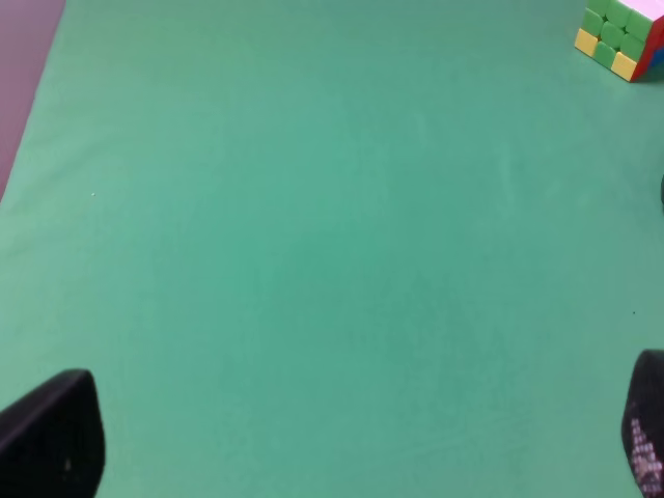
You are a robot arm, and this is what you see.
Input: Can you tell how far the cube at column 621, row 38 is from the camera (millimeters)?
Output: 454 mm
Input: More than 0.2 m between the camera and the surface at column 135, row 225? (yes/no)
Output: Yes
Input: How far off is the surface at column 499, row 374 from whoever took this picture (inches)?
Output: 14.2 in
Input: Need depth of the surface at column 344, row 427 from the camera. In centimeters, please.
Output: 34.9 cm
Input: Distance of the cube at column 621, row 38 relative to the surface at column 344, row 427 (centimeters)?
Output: 33.6 cm
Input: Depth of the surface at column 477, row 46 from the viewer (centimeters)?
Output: 50.2 cm
